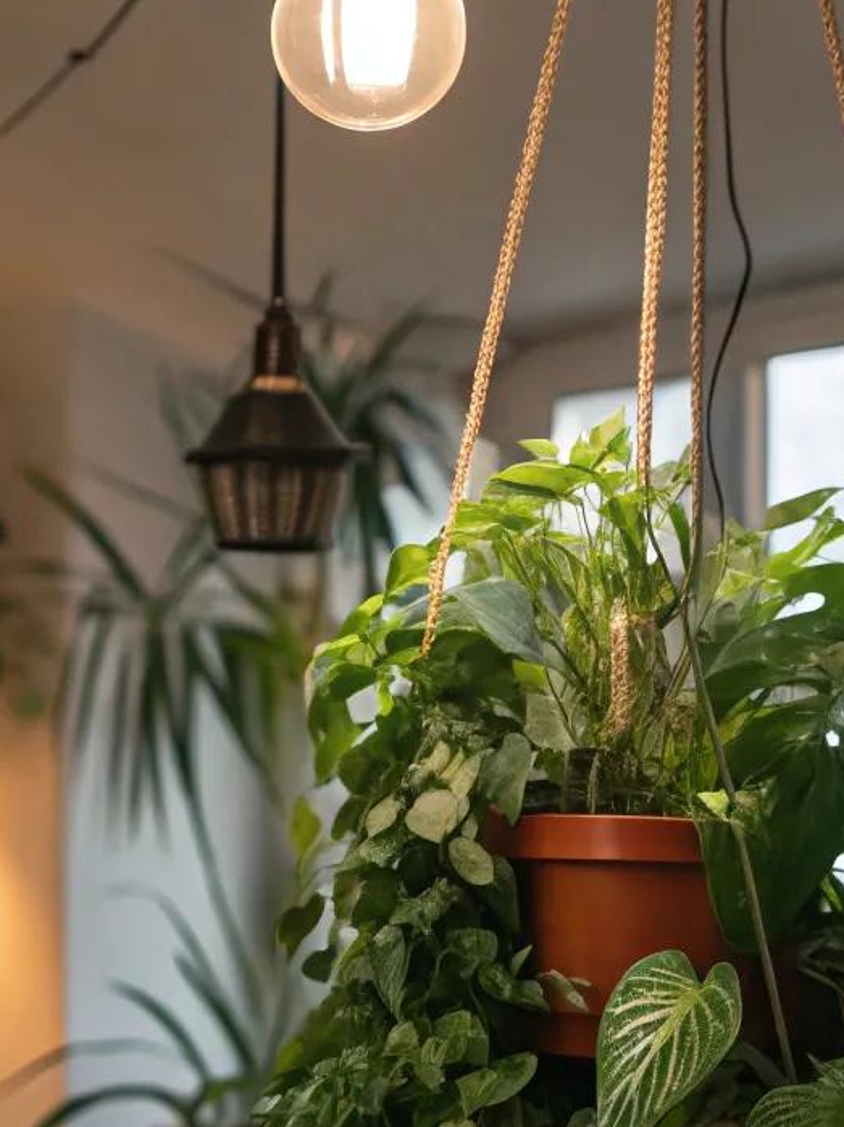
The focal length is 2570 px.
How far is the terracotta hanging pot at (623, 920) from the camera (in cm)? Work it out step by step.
Edges: (589, 813), (589, 1060)
Actual size: about 18.1 cm
Size in pixels = 1060 - 813 = 247 px
Depth = focal length * actual size / size in pixels = 2570 * 18.1 / 247 = 188.3 cm
